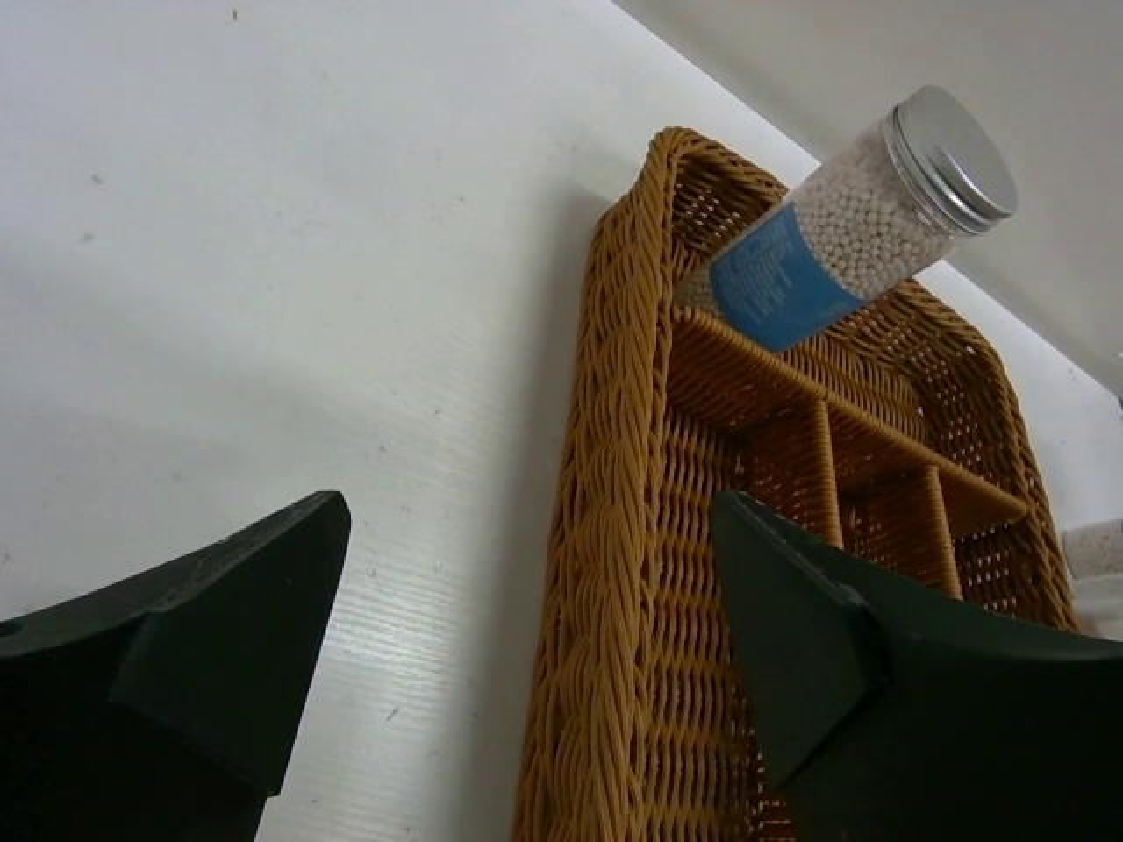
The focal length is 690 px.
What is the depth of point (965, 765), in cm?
6.1
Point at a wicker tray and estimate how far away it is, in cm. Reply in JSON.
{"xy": [879, 434], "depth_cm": 32.6}
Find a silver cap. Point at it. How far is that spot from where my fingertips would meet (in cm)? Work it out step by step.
Where the fingertips would meet: pixel (526, 507), depth ≈ 14.9 cm
Silver cap: pixel (944, 156), depth ≈ 23.3 cm
Forward = object depth - fingertip depth = 23.3 - 14.9 = 8.4 cm
Right of the fingertips ≈ 14.1 cm
Down from the fingertips ≈ -11.1 cm
Straight-line distance = sqrt(forward^2 + right^2 + down^2) = sqrt(8.4^2 + 14.1^2 + (-11.1)^2) = 19.8 cm
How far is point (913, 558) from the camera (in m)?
0.333
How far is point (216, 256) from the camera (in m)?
0.245
